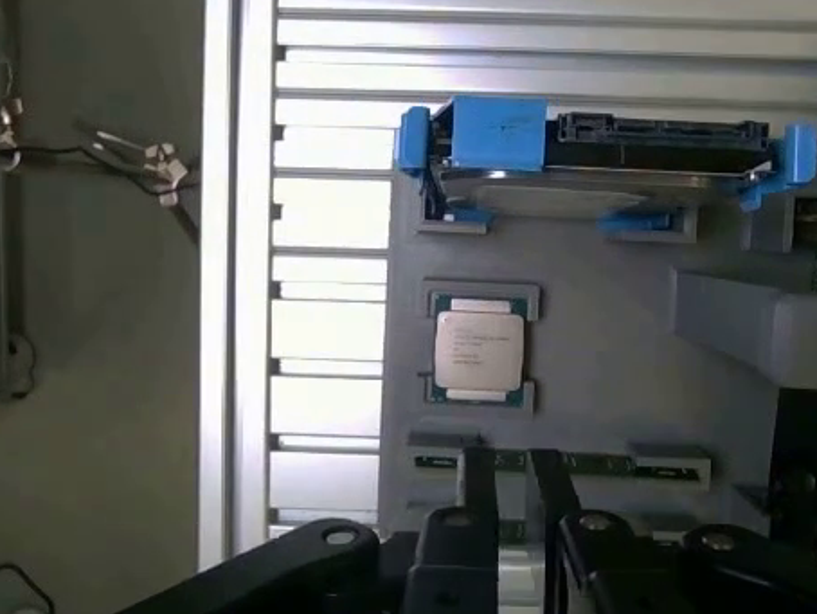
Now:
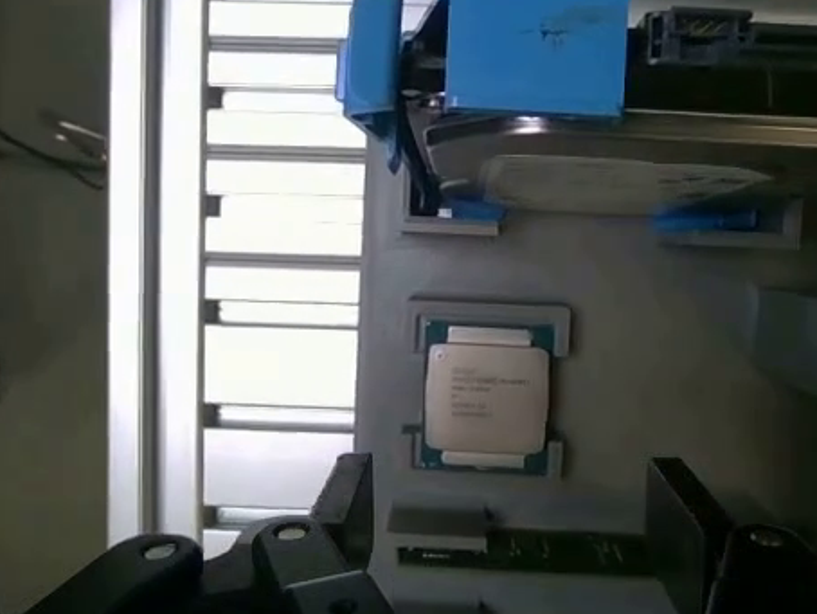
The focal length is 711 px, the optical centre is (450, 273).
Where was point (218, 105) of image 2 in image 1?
[281, 137]
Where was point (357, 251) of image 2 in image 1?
[385, 245]
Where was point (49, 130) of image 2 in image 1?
[87, 139]
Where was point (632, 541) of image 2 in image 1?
[585, 455]
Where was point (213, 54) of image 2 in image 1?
[279, 101]
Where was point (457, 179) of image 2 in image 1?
[458, 196]
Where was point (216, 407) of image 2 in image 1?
[278, 361]
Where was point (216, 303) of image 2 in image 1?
[279, 284]
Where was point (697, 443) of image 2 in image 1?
[633, 385]
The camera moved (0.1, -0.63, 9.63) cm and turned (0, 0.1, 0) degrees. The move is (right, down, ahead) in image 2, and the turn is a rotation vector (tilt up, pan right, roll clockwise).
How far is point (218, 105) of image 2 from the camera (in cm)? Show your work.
Match in image 1: (281, 137)
Lens distortion: small
Corrected for the turn = (281, 137) rotated by (0, -0.1, 0) degrees = (280, 137)
Parallax in x = 280 - 218 = 62 px
Pixels from centre = 280 - 450 = -170 px
Depth = (focal length * move right - pixels from centre * move ahead) / parallax = (711 * 0.1 - (-170) * 9.63) / 62 = (71.1 - (-1637.1)) / 62 = 1708.2 / 62 = 27.6 cm
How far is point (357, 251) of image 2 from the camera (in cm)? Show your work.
Match in image 1: (385, 245)
Lens distortion: small
Corrected for the turn = (385, 245) rotated by (0, -0.1, 0) degrees = (384, 245)
Parallax in x = 384 - 357 = 27 px
Pixels from centre = 384 - 450 = -66 px
Depth = (focal length * move right - pixels from centre * move ahead) / parallax = (711 * 0.1 - (-66) * 9.63) / 27 = (71.1 - (-635.58)) / 27 = 706.68 / 27 = 26.2 cm
